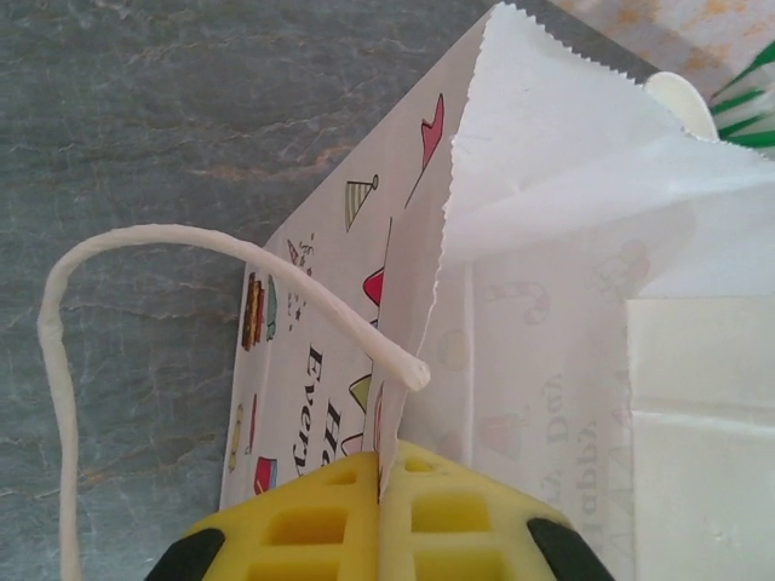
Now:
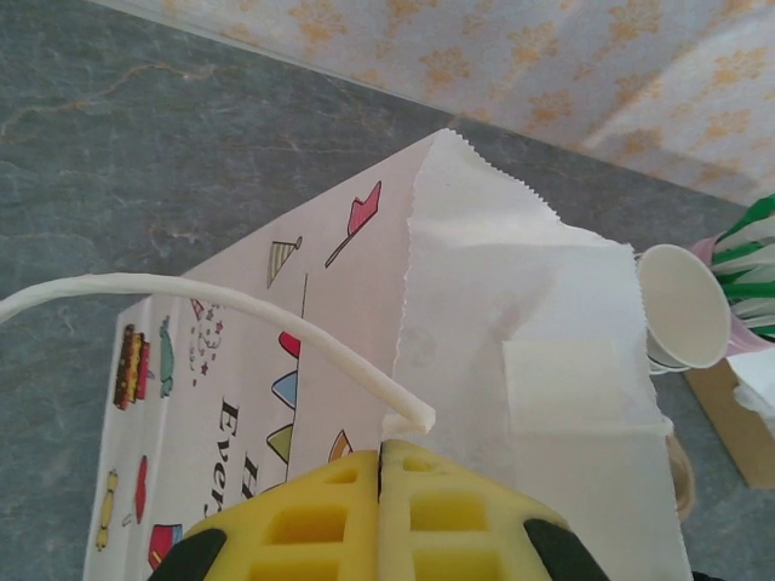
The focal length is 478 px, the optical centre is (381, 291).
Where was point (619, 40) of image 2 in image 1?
out of view
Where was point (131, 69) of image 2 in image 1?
out of view
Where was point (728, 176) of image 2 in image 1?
[711, 67]
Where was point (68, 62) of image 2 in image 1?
out of view
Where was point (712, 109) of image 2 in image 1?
out of view
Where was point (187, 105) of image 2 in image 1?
out of view
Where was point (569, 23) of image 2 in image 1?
out of view
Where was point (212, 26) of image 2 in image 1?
out of view
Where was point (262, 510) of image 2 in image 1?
on the gripper
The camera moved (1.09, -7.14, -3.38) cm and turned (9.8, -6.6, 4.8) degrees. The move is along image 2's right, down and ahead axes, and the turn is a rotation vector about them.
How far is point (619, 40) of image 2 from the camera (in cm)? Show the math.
In image 1: out of view, so can't triangulate
Depth ≈ 48.1 cm
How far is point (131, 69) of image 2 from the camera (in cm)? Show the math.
In image 1: out of view, so can't triangulate
Depth ≈ 42.7 cm
